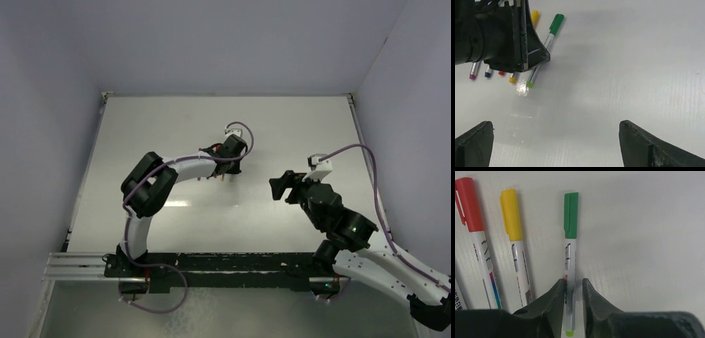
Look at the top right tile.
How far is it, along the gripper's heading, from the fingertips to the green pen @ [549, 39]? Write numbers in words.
twenty-seven centimetres

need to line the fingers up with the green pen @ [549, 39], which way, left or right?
left

